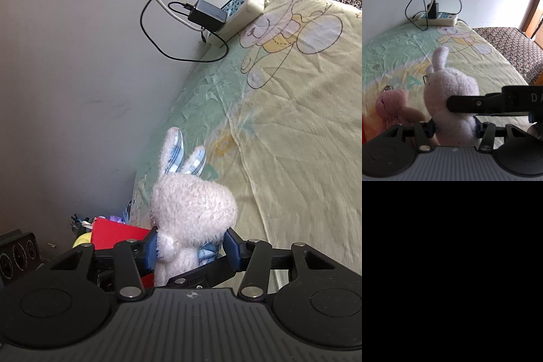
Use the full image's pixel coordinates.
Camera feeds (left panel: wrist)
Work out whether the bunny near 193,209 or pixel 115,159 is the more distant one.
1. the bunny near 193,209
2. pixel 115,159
2.
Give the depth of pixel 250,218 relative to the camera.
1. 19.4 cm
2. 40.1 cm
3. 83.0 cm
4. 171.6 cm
1.
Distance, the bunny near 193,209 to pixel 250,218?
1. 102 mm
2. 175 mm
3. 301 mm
1.
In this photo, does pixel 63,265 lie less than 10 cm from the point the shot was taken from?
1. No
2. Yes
2.
